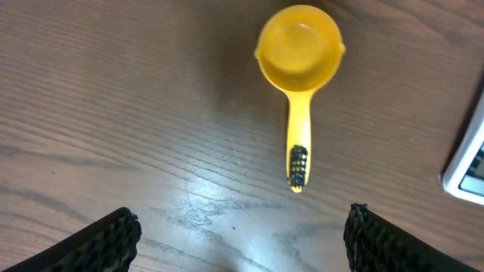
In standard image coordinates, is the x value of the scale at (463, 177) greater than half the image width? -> Yes
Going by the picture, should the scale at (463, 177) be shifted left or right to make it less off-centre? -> Left
